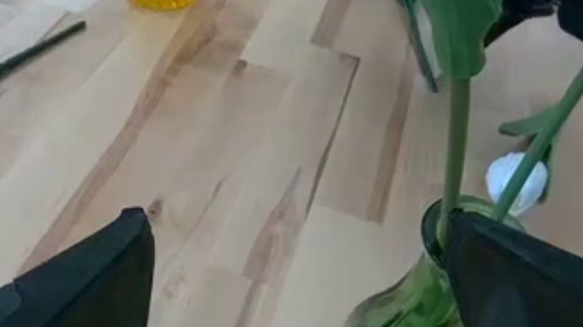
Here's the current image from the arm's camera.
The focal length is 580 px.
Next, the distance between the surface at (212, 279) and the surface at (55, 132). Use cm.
14.5 cm

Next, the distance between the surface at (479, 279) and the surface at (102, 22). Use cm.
40.9 cm

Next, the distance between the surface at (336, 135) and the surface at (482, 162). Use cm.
9.9 cm

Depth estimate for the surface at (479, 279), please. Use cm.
9.7 cm

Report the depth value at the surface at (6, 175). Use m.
0.330 m

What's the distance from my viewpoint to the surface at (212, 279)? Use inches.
12.1 in

